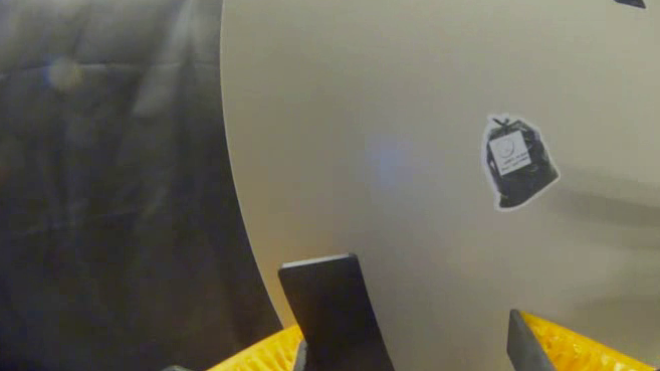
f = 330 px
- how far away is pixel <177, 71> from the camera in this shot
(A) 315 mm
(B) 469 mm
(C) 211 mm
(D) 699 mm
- D
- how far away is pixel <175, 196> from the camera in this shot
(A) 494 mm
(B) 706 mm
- B
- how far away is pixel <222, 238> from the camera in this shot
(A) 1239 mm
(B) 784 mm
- B
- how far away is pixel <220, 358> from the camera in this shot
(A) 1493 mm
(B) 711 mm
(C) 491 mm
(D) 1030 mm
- B
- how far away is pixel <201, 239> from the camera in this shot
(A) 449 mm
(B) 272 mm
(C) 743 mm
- C
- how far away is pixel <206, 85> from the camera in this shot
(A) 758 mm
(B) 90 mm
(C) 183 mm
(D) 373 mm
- A
